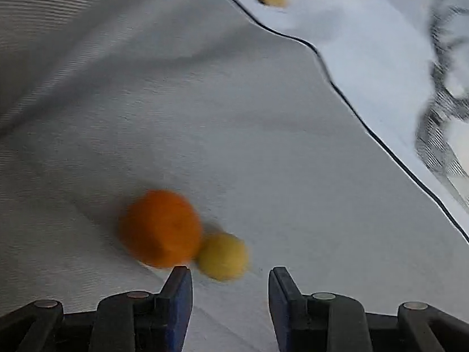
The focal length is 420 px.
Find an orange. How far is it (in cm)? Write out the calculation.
Pixel: (161, 227)
Edge pixels: (138, 199), (185, 263)
Size in pixels = √((185 − 138)² + (263 − 199)²) = 79 px
True size ≈ 3.9 cm
Distance = focal length × true size / size in pixels = 420 × 3.9 / 79 = 20.7 cm
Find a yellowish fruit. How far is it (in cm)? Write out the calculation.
Pixel: (224, 255)
Edge pixels: (215, 279), (232, 235)
Size in pixels = √((232 − 215)² + (279 − 235)²) = 47 px
True size ≈ 2.6 cm
Distance = focal length × true size / size in pixels = 420 × 2.6 / 47 = 23.2 cm
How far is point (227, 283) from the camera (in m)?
0.243
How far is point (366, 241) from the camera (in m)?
0.313
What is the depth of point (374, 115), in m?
0.361
